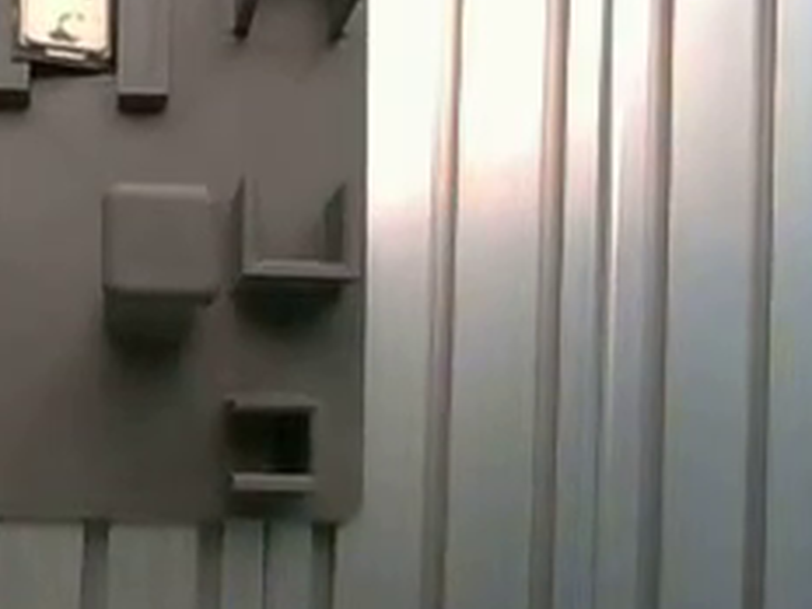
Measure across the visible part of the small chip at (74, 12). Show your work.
True size ≈ 3.1 cm
Edge pixels: (19, 12), (110, 12)
Size in pixels = 110 − 19 = 91 px
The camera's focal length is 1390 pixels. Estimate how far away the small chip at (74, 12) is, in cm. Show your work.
Depth = focal length × true size ÷ size in pixels = 1390 × 3.1 ÷ 91 = 47.4 cm
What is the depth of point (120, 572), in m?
0.483
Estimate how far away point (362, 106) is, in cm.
49.4
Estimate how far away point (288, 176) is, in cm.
48.7
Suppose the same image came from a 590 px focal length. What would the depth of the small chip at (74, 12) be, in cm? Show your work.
Depth = focal length × true size ÷ size in pixels = 590 × 3.1 ÷ 91 = 20.1 cm
